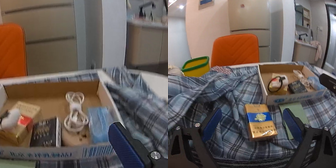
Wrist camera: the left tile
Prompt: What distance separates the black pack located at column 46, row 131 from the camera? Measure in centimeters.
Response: About 22.2 cm from the camera.

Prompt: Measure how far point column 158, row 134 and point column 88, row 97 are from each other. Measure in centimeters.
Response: My estimate is 18.7 cm.

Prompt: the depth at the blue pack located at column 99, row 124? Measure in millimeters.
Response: About 220 mm from the camera.

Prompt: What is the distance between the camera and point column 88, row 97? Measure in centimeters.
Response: Depth: 35.8 cm.

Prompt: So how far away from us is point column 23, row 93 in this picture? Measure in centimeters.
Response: Looks like 34.0 cm.

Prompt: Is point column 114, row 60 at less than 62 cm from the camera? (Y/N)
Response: N

